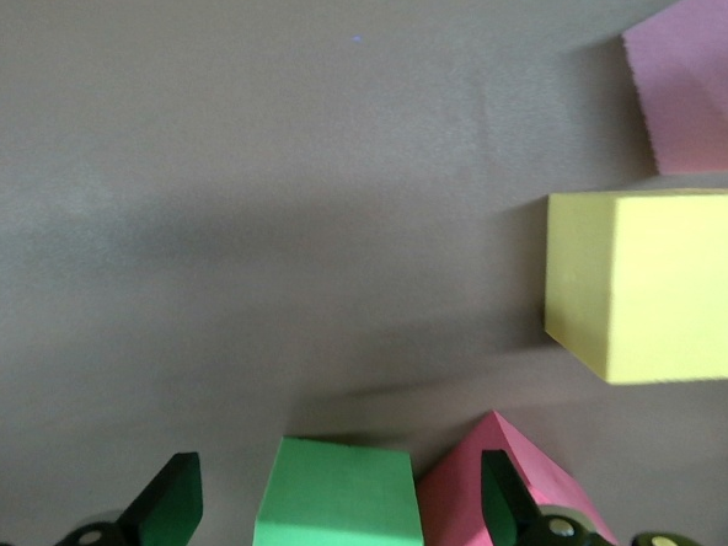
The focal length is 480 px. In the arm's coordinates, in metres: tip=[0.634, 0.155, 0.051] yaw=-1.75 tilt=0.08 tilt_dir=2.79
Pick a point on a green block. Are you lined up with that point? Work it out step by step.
Green block: pixel (338, 517)
Where the gripper would land: (349, 392)
Offset right in the image ≈ -0.003 m
Offset up in the image ≈ -0.029 m
Image right, in the arm's axes = (cos(yaw), sin(yaw)) = (cos(-1.75), sin(-1.75)) = (-0.178, -0.984)
Image up, in the arm's axes = (-sin(yaw), cos(yaw)) = (0.984, -0.178)
Move = offset right · image right + offset up · image up = -0.003 · (-0.178, -0.984) + (-0.029) · (0.984, -0.178) = (-0.028, 0.008) m
Goal = tip + move = (0.634, 0.155) + (-0.028, 0.008) = (0.606, 0.163) m
Length of the move = √((-0.028)² + 0.008²) = 0.029 m
Lined up (within 0.02 m)? 0.029 ≥ 0.02, so no
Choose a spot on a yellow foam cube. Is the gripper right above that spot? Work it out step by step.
Yellow foam cube: pixel (656, 284)
Where the gripper would land: (349, 392)
Offset right in the image ≈ 0.102 m
Offset up in the image ≈ 0.061 m
Image right, in the arm's axes = (cos(yaw), sin(yaw)) = (cos(-1.75), sin(-1.75)) = (-0.178, -0.984)
Image up, in the arm's axes = (-sin(yaw), cos(yaw)) = (0.984, -0.178)
Move = offset right · image right + offset up · image up = 0.102 · (-0.178, -0.984) + 0.061 · (0.984, -0.178) = (0.042, -0.111) m
Goal = tip + move = (0.634, 0.155) + (0.042, -0.111) = (0.676, 0.044) m
Length of the move = √(0.042² + (-0.111)²) = 0.119 m
Lined up (within 0.02 m)? 0.119 ≥ 0.02, so no
